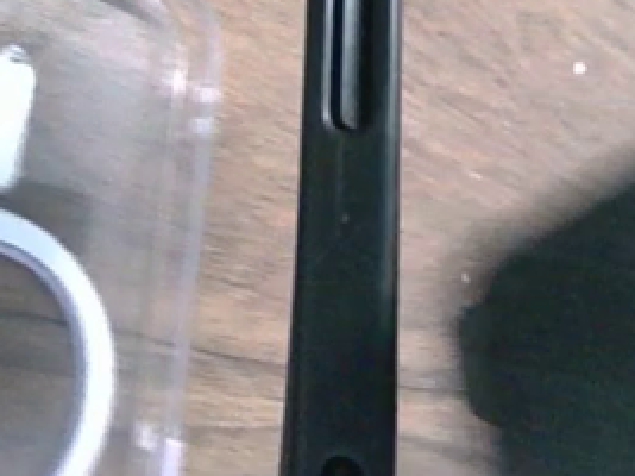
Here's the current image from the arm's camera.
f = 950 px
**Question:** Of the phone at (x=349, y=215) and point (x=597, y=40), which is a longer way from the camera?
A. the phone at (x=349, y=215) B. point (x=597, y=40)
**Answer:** B

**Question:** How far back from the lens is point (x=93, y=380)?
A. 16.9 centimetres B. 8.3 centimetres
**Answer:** A

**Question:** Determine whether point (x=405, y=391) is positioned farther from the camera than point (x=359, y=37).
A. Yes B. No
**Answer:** A

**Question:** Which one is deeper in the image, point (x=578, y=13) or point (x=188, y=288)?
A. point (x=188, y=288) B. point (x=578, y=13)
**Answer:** B

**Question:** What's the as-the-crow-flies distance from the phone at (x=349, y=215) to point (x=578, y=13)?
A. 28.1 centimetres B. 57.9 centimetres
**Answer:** A

